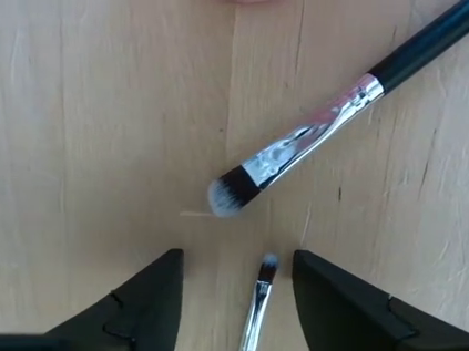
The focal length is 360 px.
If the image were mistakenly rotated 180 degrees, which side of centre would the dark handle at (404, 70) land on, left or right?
left
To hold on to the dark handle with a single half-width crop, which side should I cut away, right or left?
left
